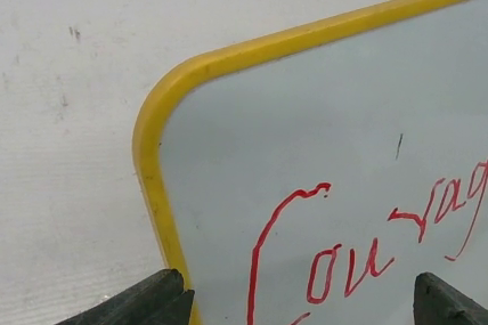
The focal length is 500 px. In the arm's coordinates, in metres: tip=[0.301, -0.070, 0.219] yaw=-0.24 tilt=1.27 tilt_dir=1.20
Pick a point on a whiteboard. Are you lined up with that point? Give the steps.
Whiteboard: at (375, 147)
Going straight down, the gripper lands at: (252, 309)
Gap right in the image ≈ 0.036 m
Gap up in the image ≈ 0.059 m
Image right, in the arm's axes = (cos(yaw), sin(yaw)) = (cos(-0.24), sin(-0.24)) = (0.971, -0.238)
Image up, in the arm's axes = (-sin(yaw), cos(yaw)) = (0.238, 0.971)
Move = gap right · image right + gap up · image up = 0.036 · (0.971, -0.238) + 0.059 · (0.238, 0.971) = (0.049, 0.049) m
Goal = tip + move = (0.301, -0.070) + (0.049, 0.049) = (0.350, -0.021) m
Distance to move = √(0.049² + 0.049²) = 0.069 m
Lined up (within 0.02 m)? 0.069 ≥ 0.02, so no
